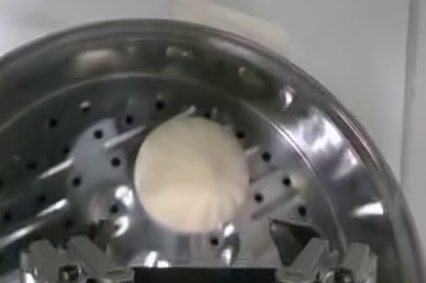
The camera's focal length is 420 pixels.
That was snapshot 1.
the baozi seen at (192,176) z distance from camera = 25.0 centimetres
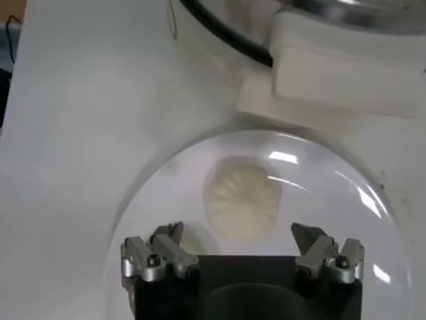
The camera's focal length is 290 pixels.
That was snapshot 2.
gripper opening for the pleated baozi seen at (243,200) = 8.5 centimetres
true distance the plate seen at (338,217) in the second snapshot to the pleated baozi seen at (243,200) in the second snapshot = 10.8 centimetres
